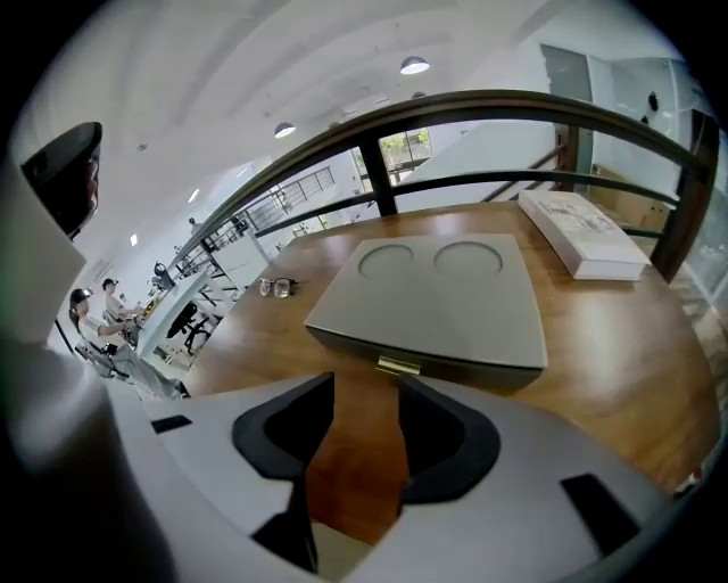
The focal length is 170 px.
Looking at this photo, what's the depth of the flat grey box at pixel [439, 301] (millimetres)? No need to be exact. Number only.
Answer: 163
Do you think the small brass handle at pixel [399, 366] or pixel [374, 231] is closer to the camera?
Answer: small brass handle at pixel [399, 366]
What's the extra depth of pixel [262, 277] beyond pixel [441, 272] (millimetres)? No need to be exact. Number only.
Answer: 318
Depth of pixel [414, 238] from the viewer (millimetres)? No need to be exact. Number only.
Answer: 253
